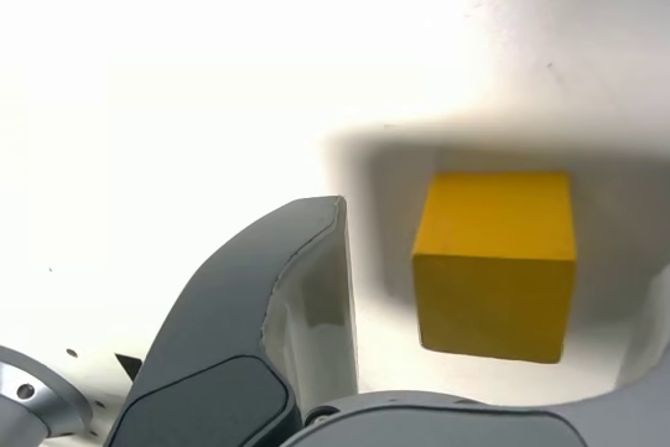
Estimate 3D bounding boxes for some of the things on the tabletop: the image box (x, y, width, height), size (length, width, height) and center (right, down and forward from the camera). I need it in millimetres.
1. yellow cube: [412, 172, 164, 191], [37, 30, 50], [45, 7, 136] mm

